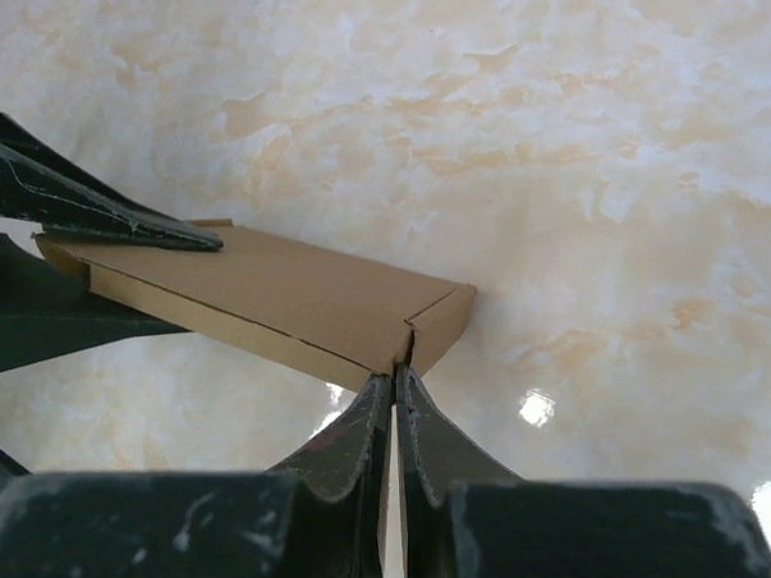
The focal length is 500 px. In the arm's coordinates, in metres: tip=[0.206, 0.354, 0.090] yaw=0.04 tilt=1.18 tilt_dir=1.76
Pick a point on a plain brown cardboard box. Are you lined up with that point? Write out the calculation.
Plain brown cardboard box: at (336, 316)
Spot straight below the gripper: (457, 404)
Error right in the picture ≈ -0.019 m
Error up in the picture ≈ 0.020 m
Picture right, in the arm's axes = (cos(yaw), sin(yaw)) = (cos(0.04), sin(0.04)) = (0.999, 0.040)
Picture up, in the arm's axes = (-sin(yaw), cos(yaw)) = (-0.040, 0.999)
Move = error right · picture right + error up · picture up = -0.019 · (0.999, 0.040) + 0.020 · (-0.040, 0.999) = (-0.020, 0.019) m
Goal = tip + move = (0.206, 0.354) + (-0.020, 0.019) = (0.186, 0.373) m
Length of the move = √((-0.020)² + 0.019²) = 0.028 m
Lined up (within 0.02 m)? 0.028 ≥ 0.02, so no
